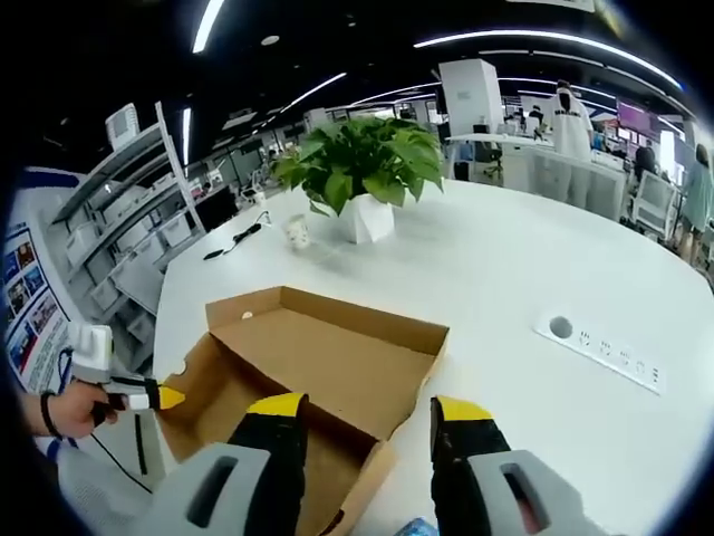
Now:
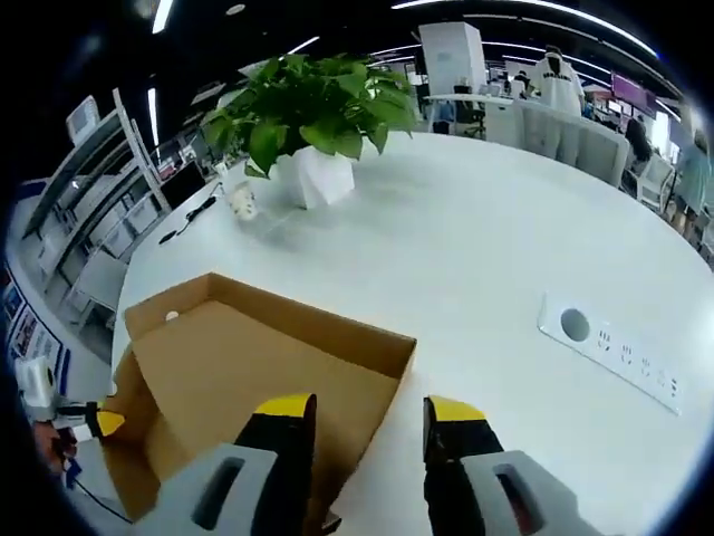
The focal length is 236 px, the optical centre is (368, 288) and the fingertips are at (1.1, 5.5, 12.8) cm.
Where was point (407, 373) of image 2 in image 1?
[443, 349]
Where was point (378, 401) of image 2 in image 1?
[417, 376]
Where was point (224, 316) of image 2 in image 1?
[294, 320]
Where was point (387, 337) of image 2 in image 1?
[425, 326]
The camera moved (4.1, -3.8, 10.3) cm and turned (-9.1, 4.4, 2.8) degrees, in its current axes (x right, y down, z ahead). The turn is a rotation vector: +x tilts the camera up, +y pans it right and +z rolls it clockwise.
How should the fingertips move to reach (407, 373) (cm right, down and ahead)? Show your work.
Same point in image 1: (443, 349)
Lens distortion: small
Corrected for the turn = (443, 349) rotated by (9.1, -4.4, -2.8) degrees = (424, 306)
Disparity in y = 306 - 373 = -67 px
Pixels from centre = 306 - 288 = 18 px
Depth = (focal length * move down - pixels from centre * move ahead) / disparity = (236 * (-3.8) - 18 * 10.3) / (-67) = (-896.8 - 185.4) / (-67) = -1082.2 / (-67) = 16.2 cm
Right of the camera: about 2.8 cm
Down from the camera: about 6.2 cm
From the fingertips = (right, down, depth) - fingertips = (2.8, 6.2, 16.2) - (1.1, 5.5, 12.8) = (1.7, 0.7, 3.4) cm
Between the fingers? no
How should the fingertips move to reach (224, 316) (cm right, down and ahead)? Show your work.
Same point in image 1: (294, 320)
Lens distortion: too large to triangulate
Depth by eye: about 26.0 cm
Right of the camera: about -18.4 cm
Down from the camera: about 3.6 cm
From the fingertips = (right, down, depth) - fingertips = (-18.4, 3.6, 26.0) - (1.1, 5.5, 12.8) = (-19.5, -1.9, 13.2) cm
Between the fingers? no
